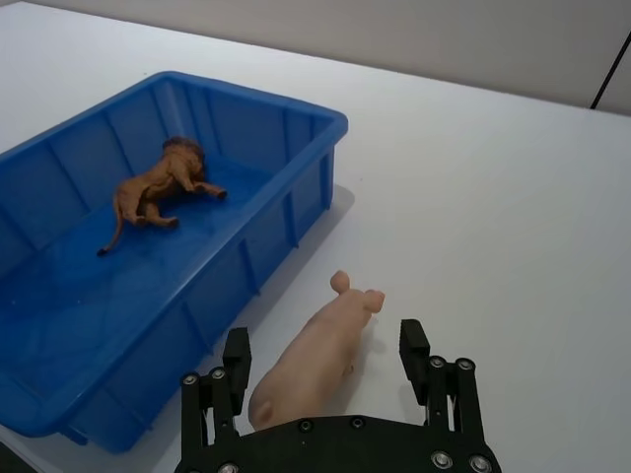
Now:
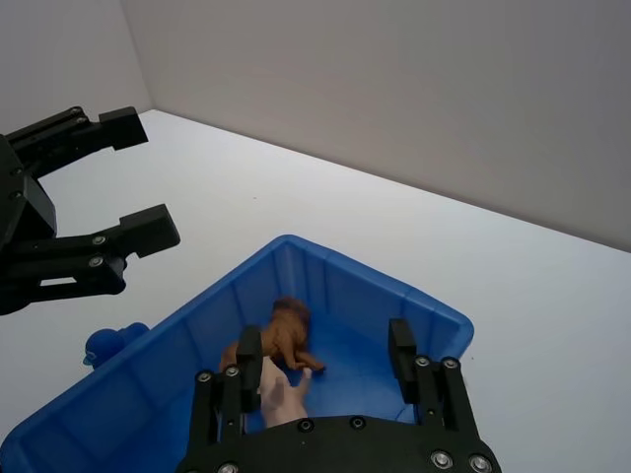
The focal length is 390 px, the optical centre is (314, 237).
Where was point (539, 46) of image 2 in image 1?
out of view
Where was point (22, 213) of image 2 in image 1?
out of view
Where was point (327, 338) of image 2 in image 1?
[220, 175]
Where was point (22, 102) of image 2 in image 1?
out of view
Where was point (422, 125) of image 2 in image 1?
out of view
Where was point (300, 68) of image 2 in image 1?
out of view
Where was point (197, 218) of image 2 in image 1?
[77, 96]
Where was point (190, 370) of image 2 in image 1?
[71, 208]
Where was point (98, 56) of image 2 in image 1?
out of view
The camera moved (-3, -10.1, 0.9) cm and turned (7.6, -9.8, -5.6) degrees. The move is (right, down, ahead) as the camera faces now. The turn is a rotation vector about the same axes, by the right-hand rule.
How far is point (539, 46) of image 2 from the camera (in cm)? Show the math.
Match in image 1: out of view, so can't triangulate
Depth by eye ≈ 36.5 cm
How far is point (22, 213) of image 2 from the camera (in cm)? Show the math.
Match in image 1: out of view, so can't triangulate
Depth by eye ≈ 15.7 cm
